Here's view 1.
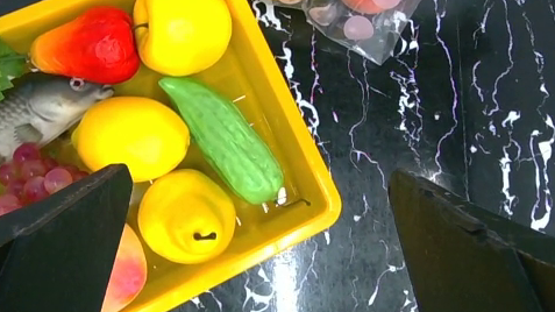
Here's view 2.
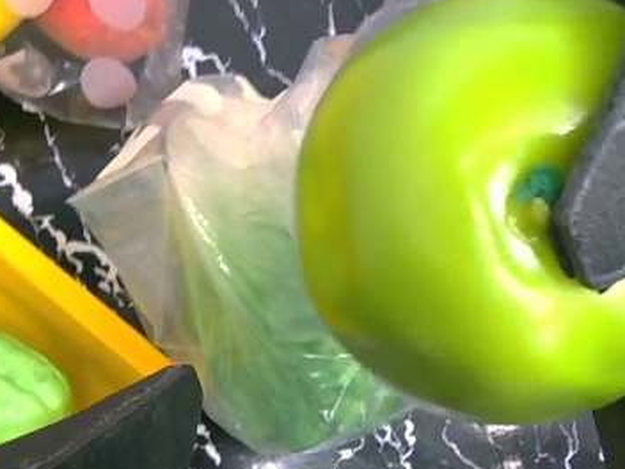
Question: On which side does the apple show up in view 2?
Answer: right

